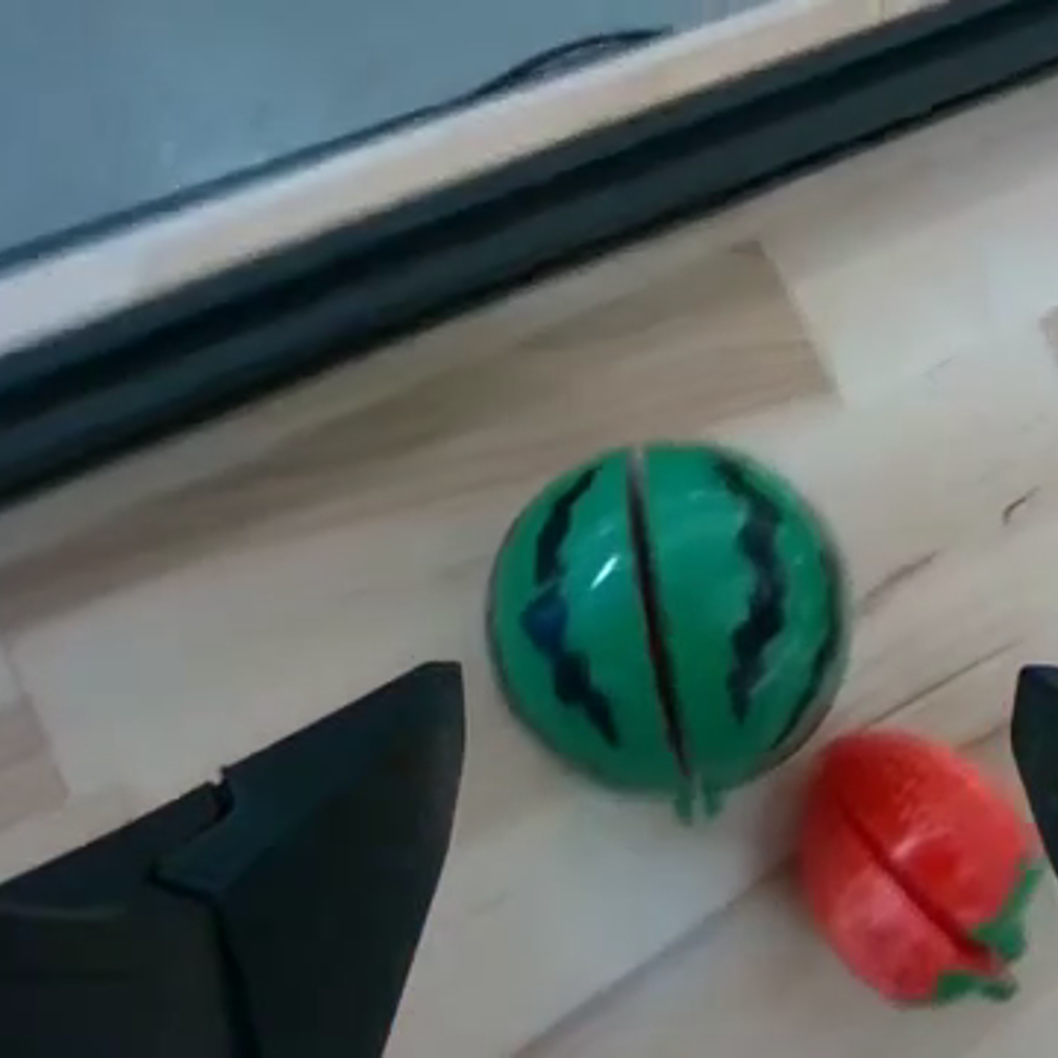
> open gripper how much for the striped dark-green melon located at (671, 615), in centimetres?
Probably around 5.9cm.
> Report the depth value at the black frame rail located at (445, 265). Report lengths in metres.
Close to 0.182m.
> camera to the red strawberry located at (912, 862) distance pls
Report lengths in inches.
6.5in.
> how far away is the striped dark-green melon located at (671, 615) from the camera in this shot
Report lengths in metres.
About 0.140m.
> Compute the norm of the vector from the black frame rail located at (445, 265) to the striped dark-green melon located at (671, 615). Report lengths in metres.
It comes to 0.088m.
